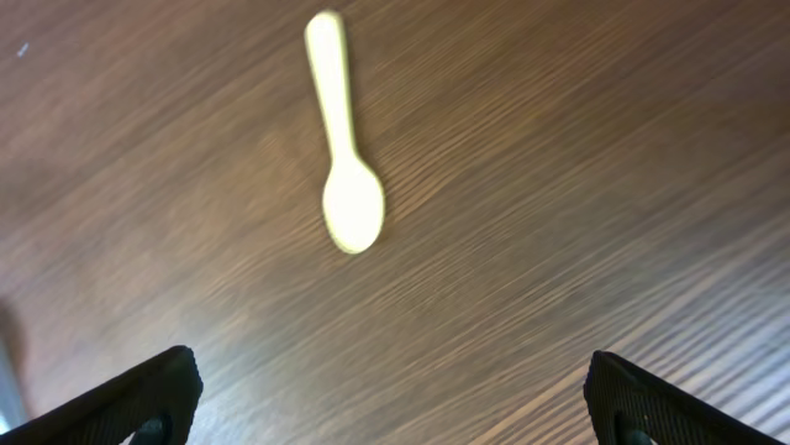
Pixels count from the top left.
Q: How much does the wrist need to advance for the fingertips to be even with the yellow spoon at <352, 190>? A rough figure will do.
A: Approx. 15 centimetres.
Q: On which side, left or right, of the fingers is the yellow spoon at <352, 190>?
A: Left.
